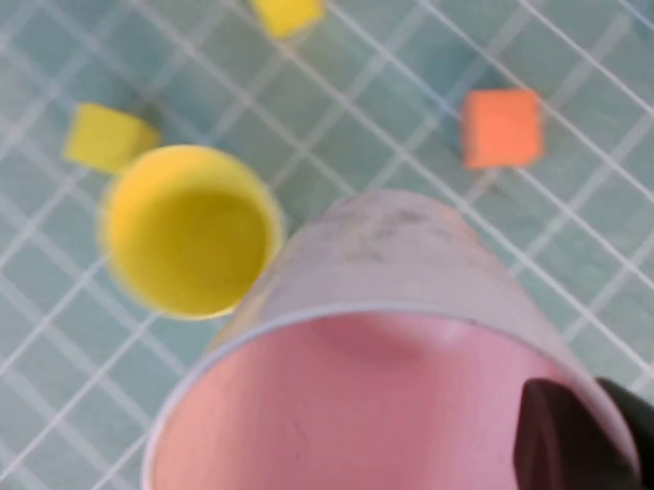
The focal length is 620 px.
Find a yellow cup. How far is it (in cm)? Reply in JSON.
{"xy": [191, 229], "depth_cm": 35.0}
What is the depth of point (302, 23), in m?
0.39
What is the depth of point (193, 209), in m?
0.34
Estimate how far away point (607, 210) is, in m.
0.40
